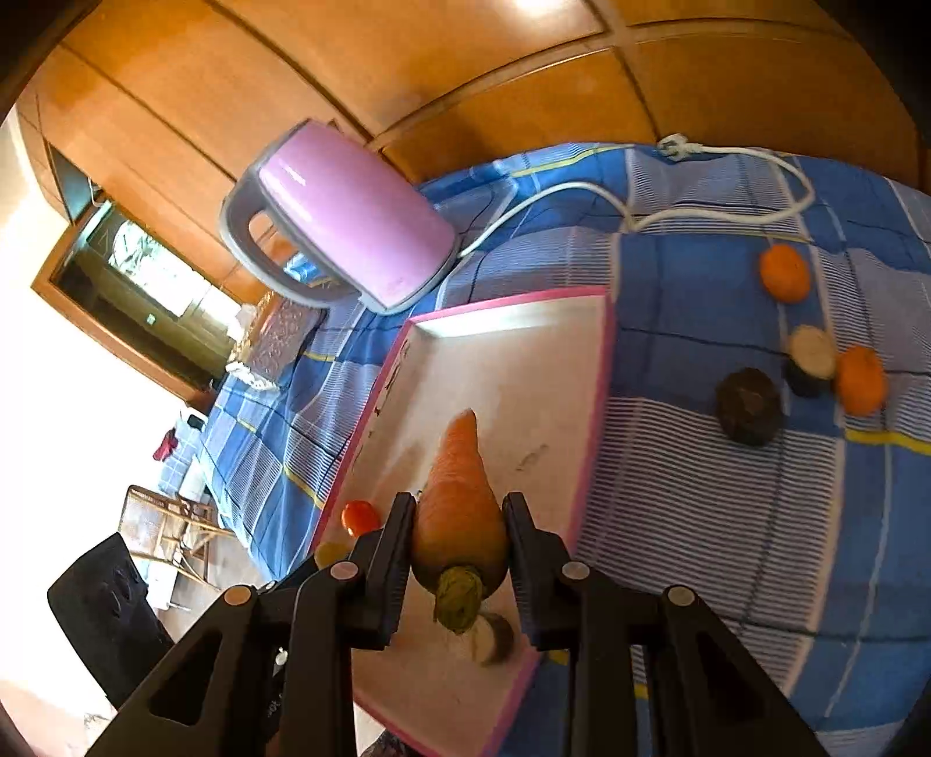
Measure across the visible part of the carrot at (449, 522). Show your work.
True size ≈ 2.6 cm
Edges: (415, 522), (504, 522)
Size in the image = 504 − 415 = 89 px
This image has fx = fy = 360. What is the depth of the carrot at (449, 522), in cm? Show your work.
Distance from the camera = focal length × true size / size in the image = 360 × 2.6 / 89 = 10.5 cm
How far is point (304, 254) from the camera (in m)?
0.331
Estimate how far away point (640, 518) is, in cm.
16.2
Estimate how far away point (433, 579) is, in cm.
9.0
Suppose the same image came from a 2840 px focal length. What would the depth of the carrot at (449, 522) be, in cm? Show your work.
Distance from the camera = focal length × true size / size in the image = 2840 × 2.6 / 89 = 83.0 cm
